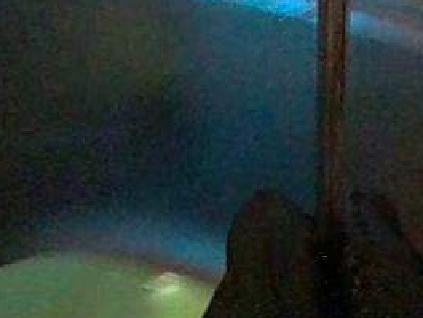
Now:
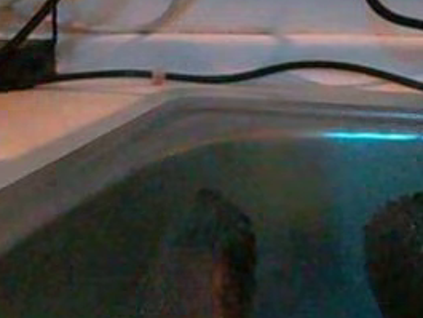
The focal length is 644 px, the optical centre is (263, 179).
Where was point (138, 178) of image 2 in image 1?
out of view
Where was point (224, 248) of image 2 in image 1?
on the gripper
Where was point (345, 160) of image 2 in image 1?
[221, 20]
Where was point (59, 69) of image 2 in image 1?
out of view
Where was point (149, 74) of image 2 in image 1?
out of view
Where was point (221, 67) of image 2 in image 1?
out of view
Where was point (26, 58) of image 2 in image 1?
out of view
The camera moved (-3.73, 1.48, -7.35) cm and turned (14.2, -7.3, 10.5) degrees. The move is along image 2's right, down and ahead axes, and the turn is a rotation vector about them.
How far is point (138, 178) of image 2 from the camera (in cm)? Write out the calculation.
Same point in image 1: out of view, so can't triangulate
Estimated depth ≈ 35.7 cm
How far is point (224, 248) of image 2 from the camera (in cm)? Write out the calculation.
Same point in image 1: it moves with the camera, so can't triangulate
Estimated depth ≈ 8.6 cm
